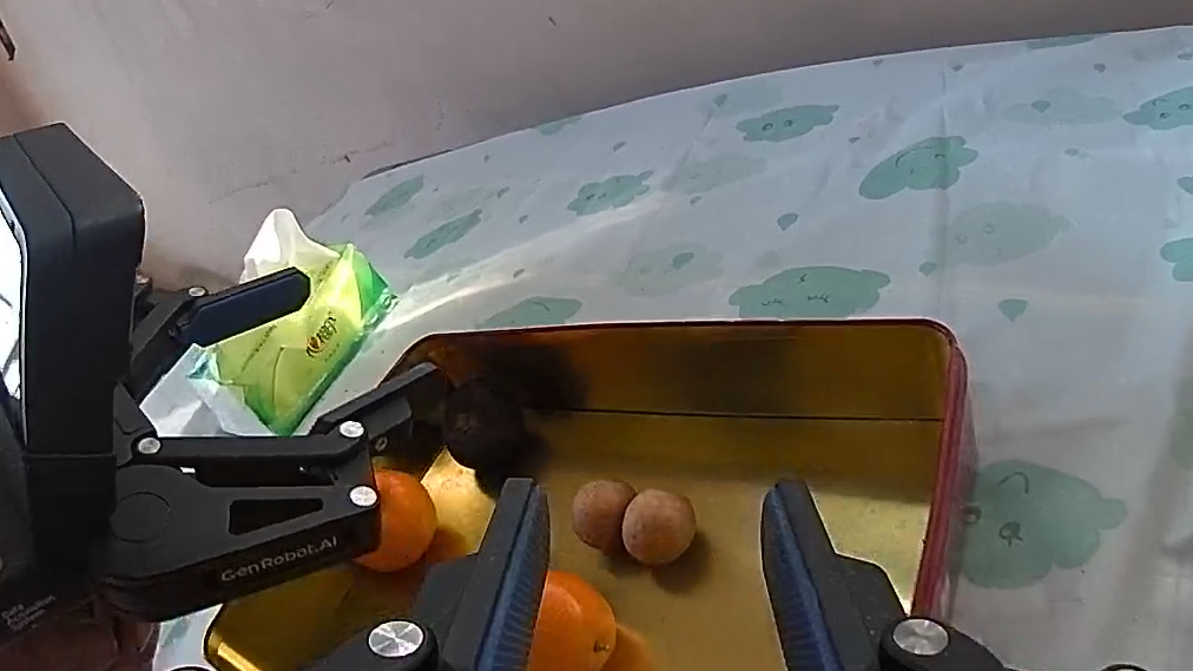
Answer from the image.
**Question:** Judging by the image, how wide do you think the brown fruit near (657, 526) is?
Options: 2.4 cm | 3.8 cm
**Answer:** 2.4 cm

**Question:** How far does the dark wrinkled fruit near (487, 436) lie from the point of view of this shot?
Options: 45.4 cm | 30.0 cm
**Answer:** 30.0 cm

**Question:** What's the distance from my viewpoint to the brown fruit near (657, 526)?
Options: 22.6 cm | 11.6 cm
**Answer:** 22.6 cm

